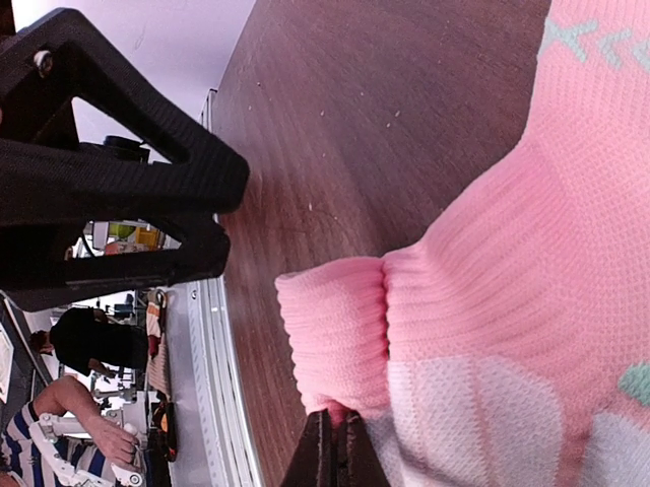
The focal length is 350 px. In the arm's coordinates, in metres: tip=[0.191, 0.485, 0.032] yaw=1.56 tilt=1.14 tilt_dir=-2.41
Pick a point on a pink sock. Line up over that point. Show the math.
Pink sock: pixel (518, 304)
Where the gripper would land: (386, 416)
Offset right in the picture ~ 0.055 m
Offset up in the picture ~ 0.030 m
Picture right, in the arm's axes = (cos(yaw), sin(yaw)) = (cos(1.56), sin(1.56)) = (0.011, 1.000)
Picture up, in the arm's axes = (-sin(yaw), cos(yaw)) = (-1.000, 0.011)
Move = offset right * picture right + offset up * picture up = 0.055 * (0.011, 1.000) + 0.030 * (-1.000, 0.011) = (-0.029, 0.055) m
Target = tip + move = (0.191, 0.485) + (-0.029, 0.055) = (0.162, 0.540) m
Length of the move = sqrt((-0.029)**2 + 0.055**2) = 0.062 m
Lined up before moving (within 0.02 m)? 0.062 >= 0.02, so no
